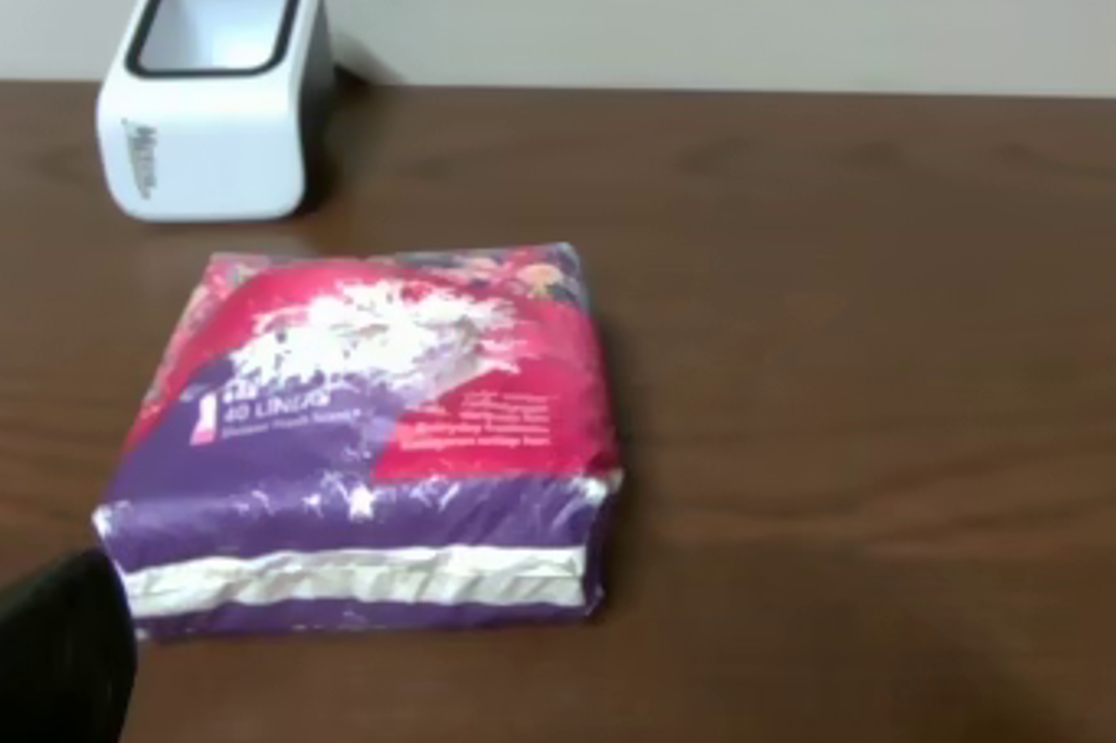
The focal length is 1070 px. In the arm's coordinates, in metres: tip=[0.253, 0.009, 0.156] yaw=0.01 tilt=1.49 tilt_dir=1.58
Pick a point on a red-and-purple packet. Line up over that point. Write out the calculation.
Red-and-purple packet: at (371, 436)
Where the gripper would land: below the picture
Error right in the picture ≈ -0.073 m
Error up in the picture ≈ 0.146 m
Picture right, in the arm's axes = (cos(yaw), sin(yaw)) = (cos(0.01), sin(0.01)) = (1.000, 0.010)
Picture up, in the arm's axes = (-sin(yaw), cos(yaw)) = (-0.010, 1.000)
Move = error right * picture right + error up * picture up = -0.073 * (1.000, 0.010) + 0.146 * (-0.010, 1.000) = (-0.074, 0.145) m
Target = tip + move = (0.253, 0.009) + (-0.074, 0.145) = (0.179, 0.154) m
Length of the move = sqrt((-0.074)^2 + 0.145^2) = 0.163 m
Already lined up (within 0.02 m)? 0.163 >= 0.02, so no
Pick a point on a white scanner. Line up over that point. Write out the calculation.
White scanner: at (214, 83)
Where the gripper would land: below the picture
Error right in the picture ≈ -0.192 m
Error up in the picture ≈ 0.369 m
Picture right, in the arm's axes = (cos(yaw), sin(yaw)) = (cos(0.01), sin(0.01)) = (1.000, 0.010)
Picture up, in the arm's axes = (-sin(yaw), cos(yaw)) = (-0.010, 1.000)
Move = error right * picture right + error up * picture up = -0.192 * (1.000, 0.010) + 0.369 * (-0.010, 1.000) = (-0.196, 0.367) m
Target = tip + move = (0.253, 0.009) + (-0.196, 0.367) = (0.057, 0.376) m
Length of the move = sqrt((-0.196)^2 + 0.367^2) = 0.416 m
Already lined up (within 0.02 m)? 0.416 >= 0.02, so no
